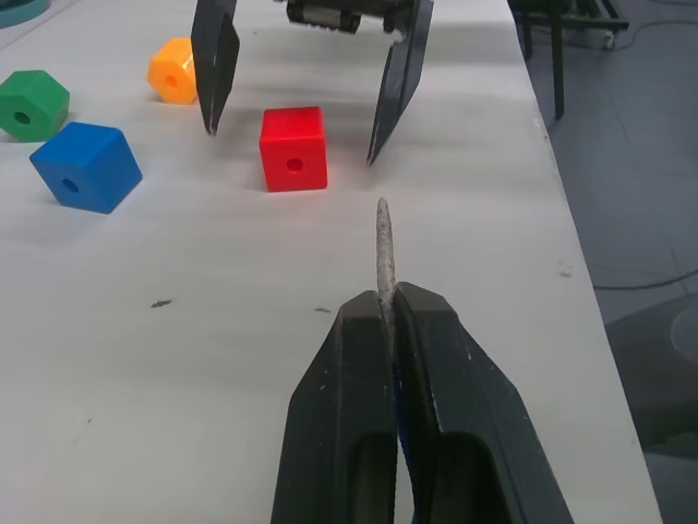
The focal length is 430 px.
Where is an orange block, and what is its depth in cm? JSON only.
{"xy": [173, 70], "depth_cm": 24.8}
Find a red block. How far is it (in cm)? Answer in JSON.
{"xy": [293, 149], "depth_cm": 19.1}
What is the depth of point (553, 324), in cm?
15.4
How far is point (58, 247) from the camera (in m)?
0.187
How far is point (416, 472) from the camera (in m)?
0.067
